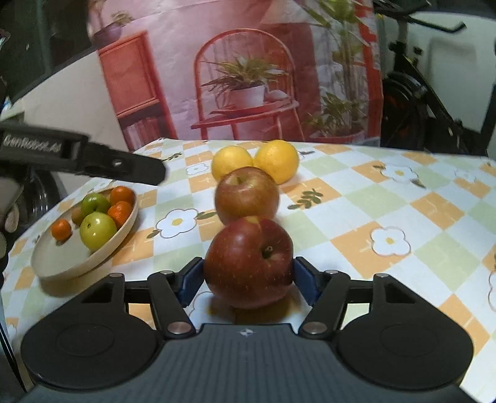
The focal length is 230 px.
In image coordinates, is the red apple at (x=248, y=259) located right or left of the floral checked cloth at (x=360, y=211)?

left

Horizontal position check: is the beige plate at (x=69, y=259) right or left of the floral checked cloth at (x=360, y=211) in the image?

left

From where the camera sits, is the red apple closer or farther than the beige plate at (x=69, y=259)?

closer

